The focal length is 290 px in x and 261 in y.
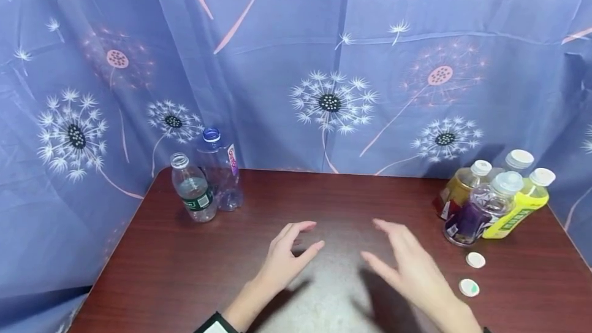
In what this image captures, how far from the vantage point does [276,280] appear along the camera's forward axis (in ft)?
1.575

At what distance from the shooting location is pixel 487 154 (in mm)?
675

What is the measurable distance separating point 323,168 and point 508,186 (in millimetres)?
394

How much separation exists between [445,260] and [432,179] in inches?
10.16

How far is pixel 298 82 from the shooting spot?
571 mm

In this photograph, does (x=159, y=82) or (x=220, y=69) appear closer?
(x=220, y=69)

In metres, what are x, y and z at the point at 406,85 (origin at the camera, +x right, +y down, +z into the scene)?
(0.203, -0.166, 0.537)

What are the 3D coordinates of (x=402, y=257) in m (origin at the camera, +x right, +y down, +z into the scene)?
(0.154, 0.145, 0.436)

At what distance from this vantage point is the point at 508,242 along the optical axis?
652 millimetres

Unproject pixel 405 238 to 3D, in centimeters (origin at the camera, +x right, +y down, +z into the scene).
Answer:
(16.5, 11.9, 45.1)

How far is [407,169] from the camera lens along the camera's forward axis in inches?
29.28

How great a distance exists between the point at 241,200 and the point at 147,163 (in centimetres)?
26.4

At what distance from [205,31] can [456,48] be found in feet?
1.367

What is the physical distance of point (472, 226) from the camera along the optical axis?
1.917 ft

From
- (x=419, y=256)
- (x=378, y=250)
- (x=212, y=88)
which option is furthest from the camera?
(x=378, y=250)

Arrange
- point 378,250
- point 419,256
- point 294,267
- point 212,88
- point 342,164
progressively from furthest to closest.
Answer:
point 342,164
point 378,250
point 212,88
point 294,267
point 419,256

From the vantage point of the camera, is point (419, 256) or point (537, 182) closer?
point (419, 256)

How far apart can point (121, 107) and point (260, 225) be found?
419mm

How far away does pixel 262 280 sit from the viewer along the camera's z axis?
480 millimetres

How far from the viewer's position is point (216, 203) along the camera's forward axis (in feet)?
2.370

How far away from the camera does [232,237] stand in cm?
66.7

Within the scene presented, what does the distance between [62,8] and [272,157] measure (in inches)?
19.79

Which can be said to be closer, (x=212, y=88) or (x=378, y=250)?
(x=212, y=88)
